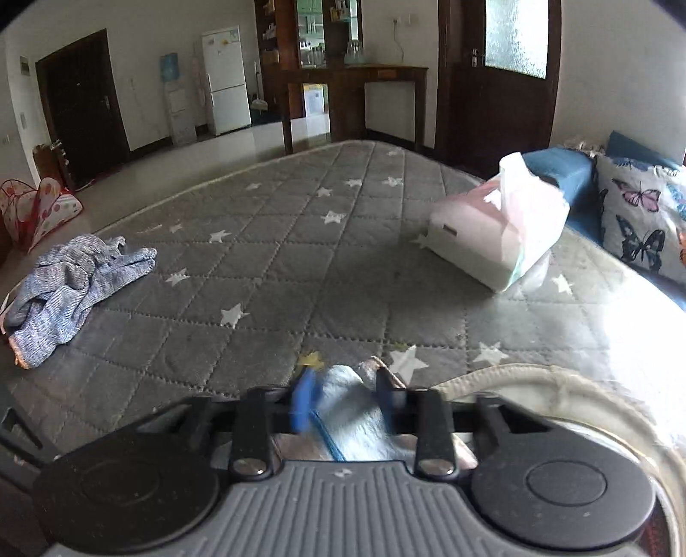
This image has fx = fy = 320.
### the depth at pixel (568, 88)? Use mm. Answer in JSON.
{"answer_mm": 1072}

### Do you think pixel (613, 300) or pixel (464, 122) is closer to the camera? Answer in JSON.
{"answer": "pixel (613, 300)"}

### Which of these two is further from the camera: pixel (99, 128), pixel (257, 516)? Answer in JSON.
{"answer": "pixel (99, 128)"}

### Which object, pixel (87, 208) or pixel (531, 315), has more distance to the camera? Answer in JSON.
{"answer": "pixel (87, 208)"}

